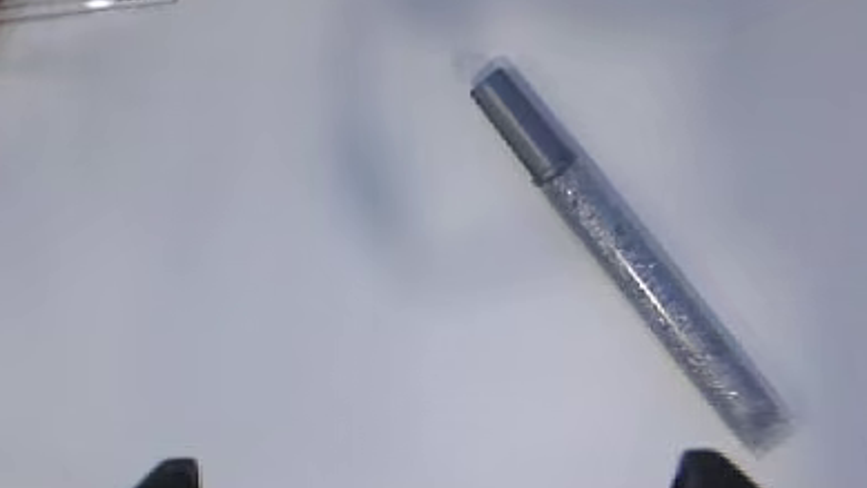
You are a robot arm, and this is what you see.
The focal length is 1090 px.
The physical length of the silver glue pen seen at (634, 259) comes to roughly 5.2 in.
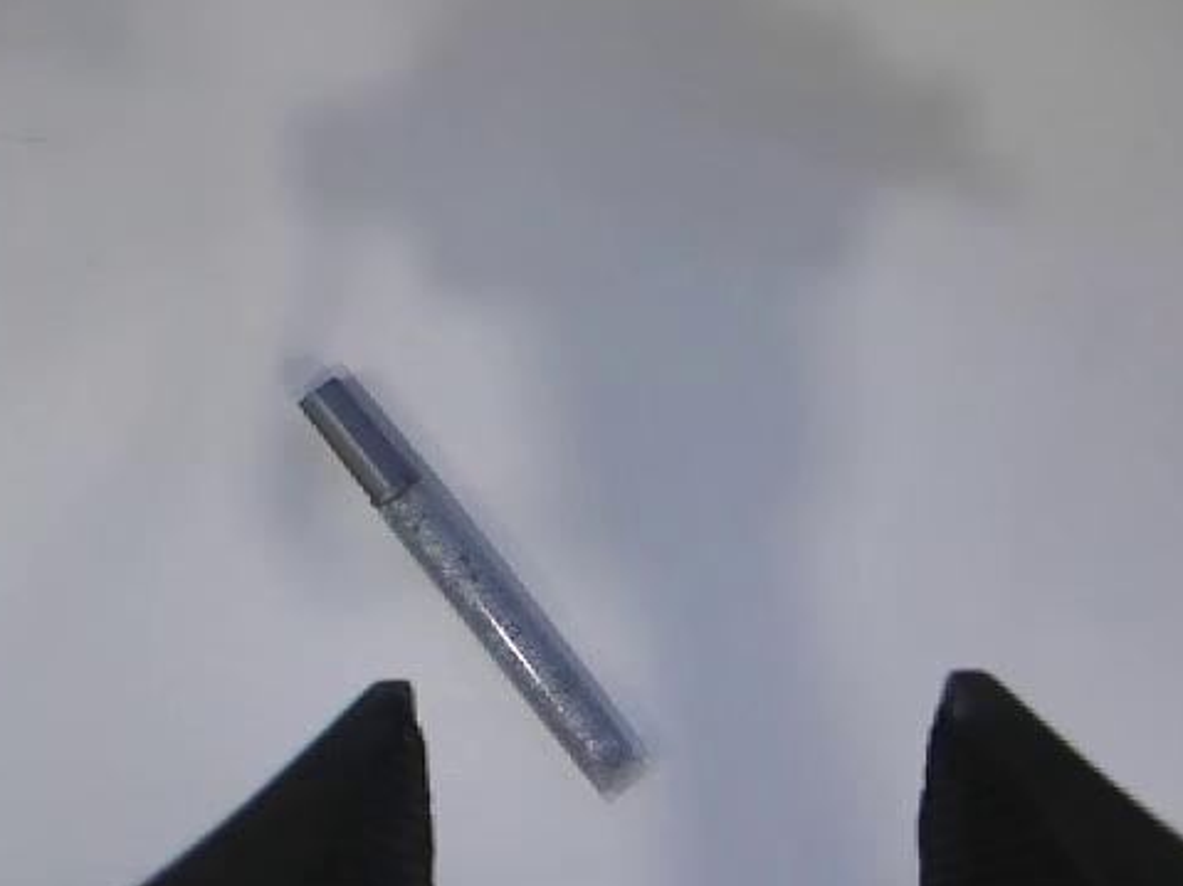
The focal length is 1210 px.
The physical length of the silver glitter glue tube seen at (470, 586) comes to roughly 5.2 in.
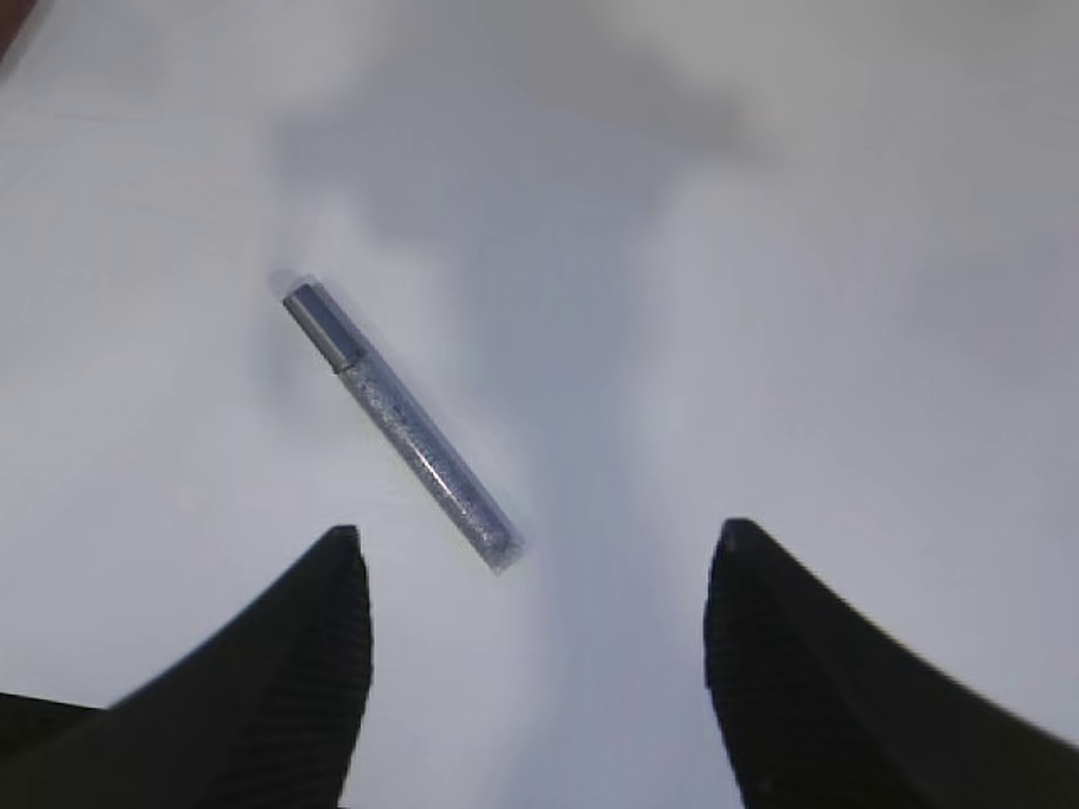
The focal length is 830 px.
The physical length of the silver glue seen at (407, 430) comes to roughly 5.1 in.
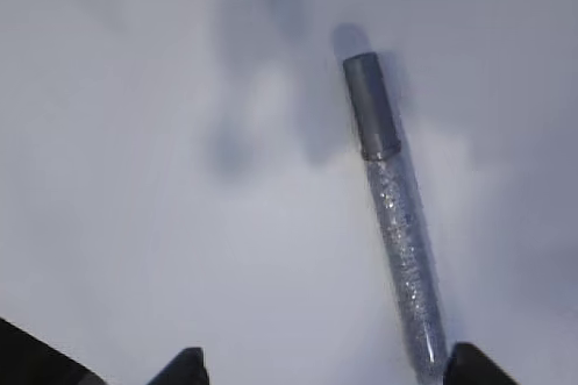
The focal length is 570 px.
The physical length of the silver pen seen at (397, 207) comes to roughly 5.0 in.
